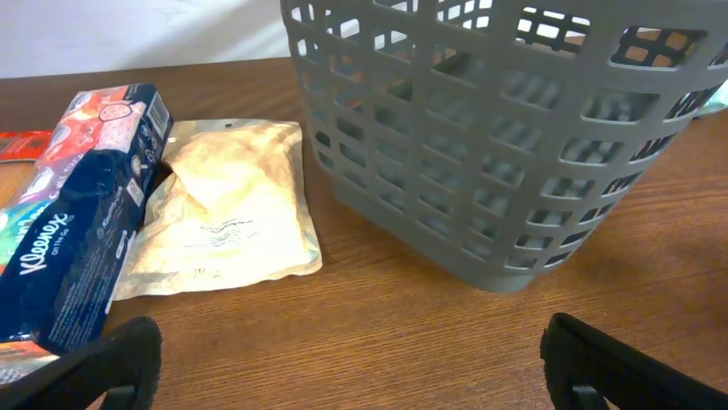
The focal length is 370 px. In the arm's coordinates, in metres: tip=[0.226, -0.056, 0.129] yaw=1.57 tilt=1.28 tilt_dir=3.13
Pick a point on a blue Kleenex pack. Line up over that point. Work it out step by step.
Blue Kleenex pack: pixel (80, 216)
Spot straight below the gripper: below the picture
Gap right in the picture: about -0.184 m
Gap up in the picture: about 0.123 m
Picture right, in the arm's axes = (cos(yaw), sin(yaw)) = (cos(1.57), sin(1.57)) = (0.001, 1.000)
Picture up, in the arm's axes = (-sin(yaw), cos(yaw)) = (-1.000, 0.001)
Move = gap right * picture right + gap up * picture up = -0.184 * (0.001, 1.000) + 0.123 * (-1.000, 0.001) = (-0.123, -0.184) m
Goal = tip + move = (0.226, -0.056) + (-0.123, -0.184) = (0.103, -0.240) m
Length of the move = sqrt((-0.123)^2 + (-0.184)^2) = 0.221 m
Lined up already (within 0.02 m)? 0.221 >= 0.02, so no
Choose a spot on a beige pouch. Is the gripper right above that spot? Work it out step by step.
Beige pouch: pixel (229, 211)
Spot straight below the gripper: below the picture
Gap right in the picture: about -0.110 m
Gap up in the picture: about 0.175 m
Picture right, in the arm's axes = (cos(yaw), sin(yaw)) = (cos(1.57), sin(1.57)) = (0.001, 1.000)
Picture up, in the arm's axes = (-sin(yaw), cos(yaw)) = (-1.000, 0.001)
Move = gap right * picture right + gap up * picture up = -0.110 * (0.001, 1.000) + 0.175 * (-1.000, 0.001) = (-0.175, -0.110) m
Goal = tip + move = (0.226, -0.056) + (-0.175, -0.110) = (0.051, -0.166) m
Length of the move = sqrt((-0.175)^2 + (-0.110)^2) = 0.207 m
Lined up (within 0.02 m)? 0.207 >= 0.02, so no
